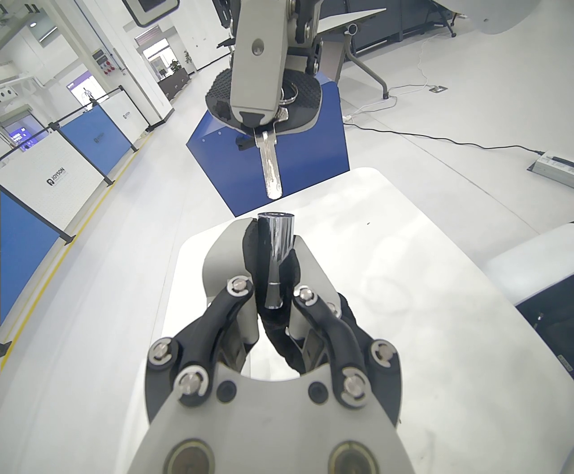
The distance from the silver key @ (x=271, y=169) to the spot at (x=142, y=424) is 439 millimeters.
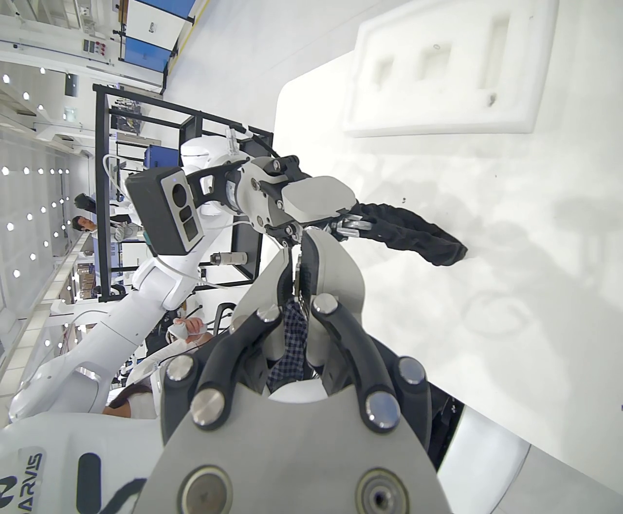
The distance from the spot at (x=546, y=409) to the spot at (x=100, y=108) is 1342 millimeters.
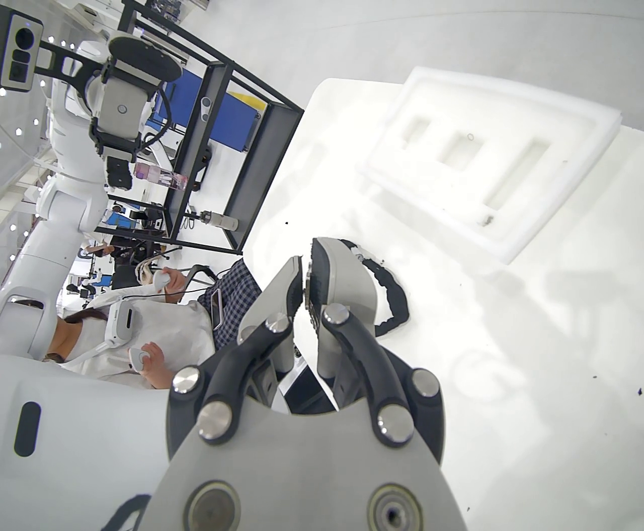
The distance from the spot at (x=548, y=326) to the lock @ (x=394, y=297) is 201 millimeters.
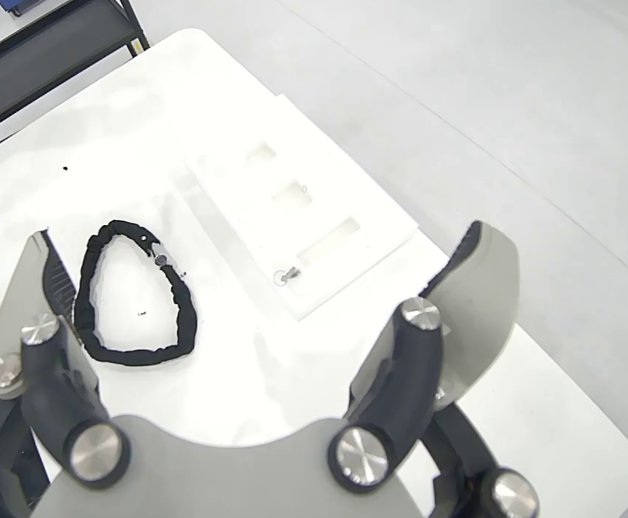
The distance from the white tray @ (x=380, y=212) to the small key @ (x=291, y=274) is 154 millimeters.
